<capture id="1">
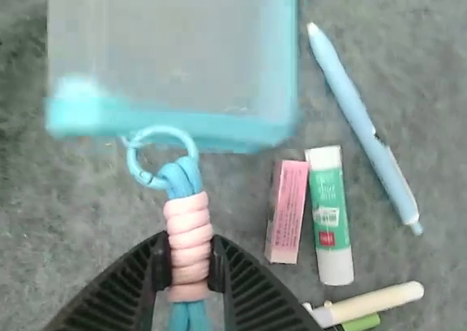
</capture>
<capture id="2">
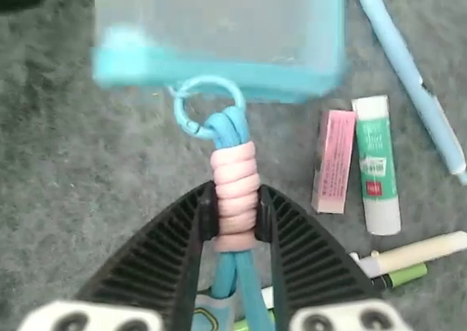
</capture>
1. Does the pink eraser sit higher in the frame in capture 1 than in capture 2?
No
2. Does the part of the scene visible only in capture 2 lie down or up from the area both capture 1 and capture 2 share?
Down
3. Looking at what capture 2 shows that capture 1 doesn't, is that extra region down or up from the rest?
Down
